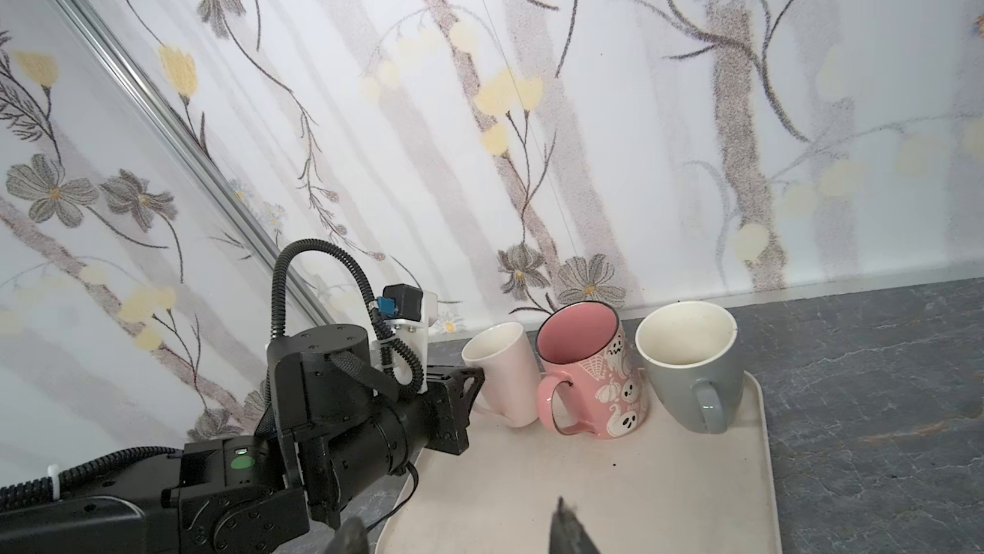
Is the cream rectangular tray at column 666, row 493 at a distance of at most 0.1 m from the gripper's fingertips, in a straight line? Return a boolean. Answer: False
Judging by the photo, is the mug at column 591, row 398 left of the gripper fingertips or right of them? Answer: Right
Toward the mug in the image: is the cream rectangular tray at column 666, row 493 moved up or down? Answer: Up
Would moving the gripper ahead by 0.34 m carry its fingertips past the mug? Return a boolean. Answer: True
